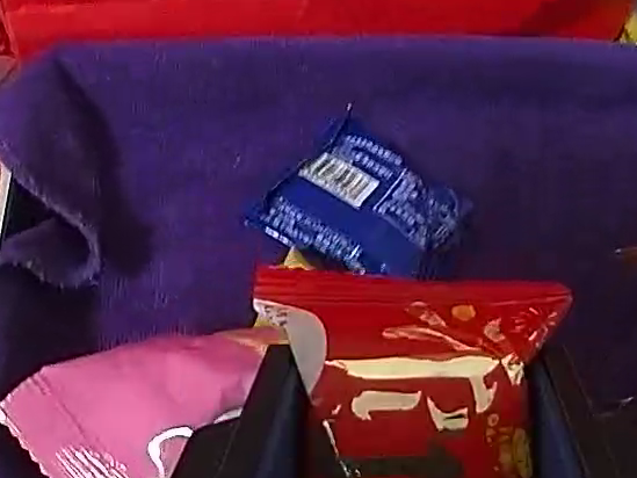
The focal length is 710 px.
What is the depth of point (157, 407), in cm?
13.0
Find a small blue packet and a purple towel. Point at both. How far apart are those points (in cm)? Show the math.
Small blue packet: pixel (359, 209), depth ≈ 21.4 cm
Purple towel: pixel (578, 151), depth ≈ 26.1 cm
Difference in the image plane ≈ 8.0 cm
Depth difference = 26.1 − 21.4 = 4.7 cm
Total distance = √(difference in the image plane² + depth difference²) = √(8.0² + 4.7²) = 9.3 cm
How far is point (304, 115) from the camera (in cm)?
23.7
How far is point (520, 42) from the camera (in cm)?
24.4
